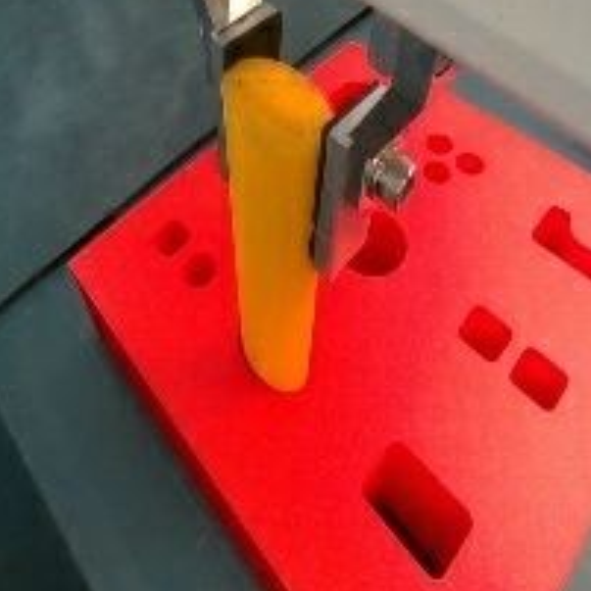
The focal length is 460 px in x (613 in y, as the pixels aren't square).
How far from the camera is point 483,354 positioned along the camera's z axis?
0.736 ft

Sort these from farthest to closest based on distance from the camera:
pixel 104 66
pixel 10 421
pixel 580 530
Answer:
pixel 104 66 → pixel 10 421 → pixel 580 530

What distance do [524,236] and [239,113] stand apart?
17.7cm

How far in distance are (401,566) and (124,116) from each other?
0.925ft

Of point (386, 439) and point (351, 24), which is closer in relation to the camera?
point (386, 439)

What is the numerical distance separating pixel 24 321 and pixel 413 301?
0.766 feet

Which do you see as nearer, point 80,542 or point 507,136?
point 80,542

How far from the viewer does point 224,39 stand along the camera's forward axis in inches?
4.92

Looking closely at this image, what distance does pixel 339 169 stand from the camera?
0.110 metres

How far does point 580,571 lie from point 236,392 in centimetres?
16.1

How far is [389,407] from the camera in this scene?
19.2 cm

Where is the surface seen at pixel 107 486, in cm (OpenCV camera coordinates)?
(-9.5, 7.3, 22.6)

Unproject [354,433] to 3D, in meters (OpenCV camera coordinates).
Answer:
(0.023, 0.041, 0.187)

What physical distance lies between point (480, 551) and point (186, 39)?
32.0cm

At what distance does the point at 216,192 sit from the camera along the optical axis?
259 millimetres

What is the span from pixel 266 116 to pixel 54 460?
19.4 centimetres

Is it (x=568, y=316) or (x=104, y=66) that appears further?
(x=104, y=66)

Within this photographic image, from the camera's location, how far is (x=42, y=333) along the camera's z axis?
0.273 meters

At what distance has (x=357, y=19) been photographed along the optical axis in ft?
1.475

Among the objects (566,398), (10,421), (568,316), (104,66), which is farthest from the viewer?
(104,66)

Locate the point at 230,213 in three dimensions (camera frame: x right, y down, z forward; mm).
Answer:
(-36, -34, 250)

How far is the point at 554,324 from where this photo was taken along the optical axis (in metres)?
0.211

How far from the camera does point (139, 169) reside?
32.8cm
